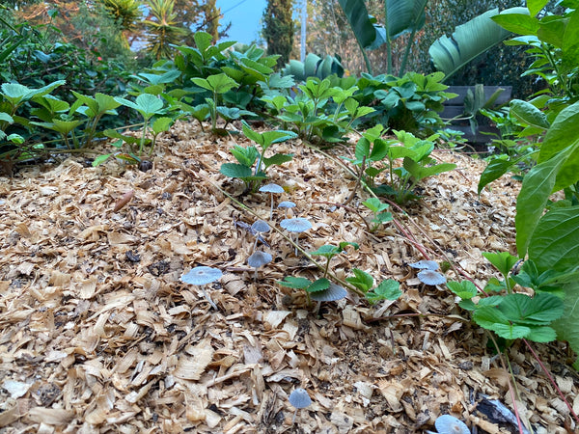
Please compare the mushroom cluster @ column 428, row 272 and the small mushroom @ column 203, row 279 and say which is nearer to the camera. The small mushroom.
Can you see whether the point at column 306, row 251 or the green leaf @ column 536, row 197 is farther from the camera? The point at column 306, row 251.
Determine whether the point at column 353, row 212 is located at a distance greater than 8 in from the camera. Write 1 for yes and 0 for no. 1
